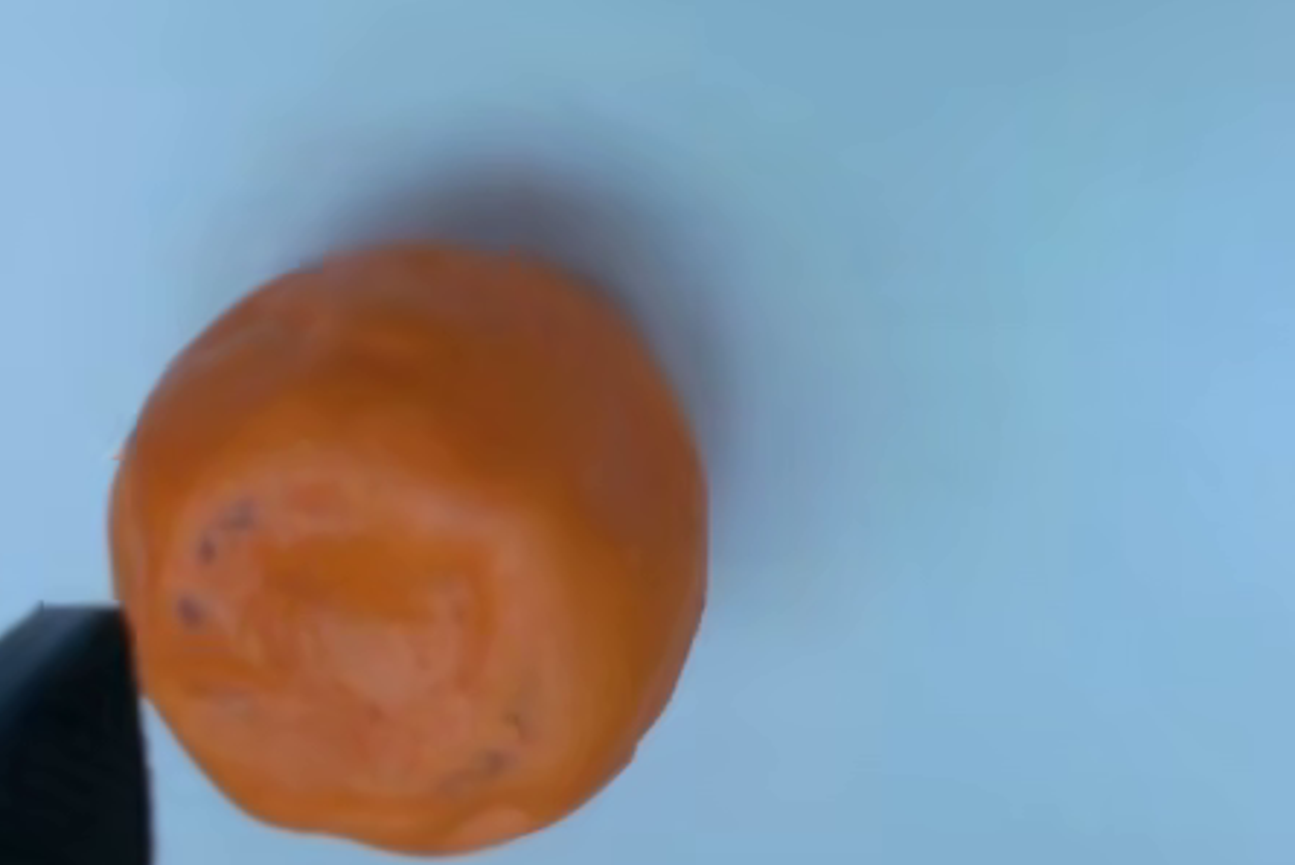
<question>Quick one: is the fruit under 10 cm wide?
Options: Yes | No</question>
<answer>Yes</answer>
